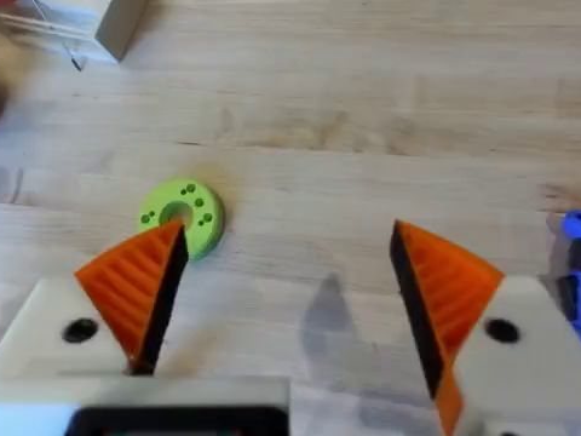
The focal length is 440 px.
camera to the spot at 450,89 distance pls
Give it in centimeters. 44.3 centimeters
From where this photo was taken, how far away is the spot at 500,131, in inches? 16.6 inches
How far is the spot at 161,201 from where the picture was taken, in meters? 0.455 meters
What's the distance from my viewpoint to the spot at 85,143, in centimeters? 51.8 centimeters
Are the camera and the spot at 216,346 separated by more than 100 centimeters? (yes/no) no
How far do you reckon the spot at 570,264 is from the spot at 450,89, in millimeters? 197 millimeters
